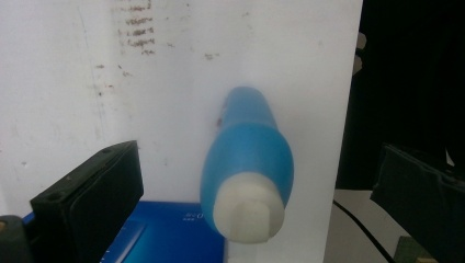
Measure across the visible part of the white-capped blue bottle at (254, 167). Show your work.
True span ~ 4.9 cm
Opposite edges: (207, 155), (293, 177)
Span in pixels = sqrt((293 - 207)**2 + (177 - 155)**2) = 89 px
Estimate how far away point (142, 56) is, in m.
0.27
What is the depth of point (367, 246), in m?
1.09
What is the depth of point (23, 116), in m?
0.29
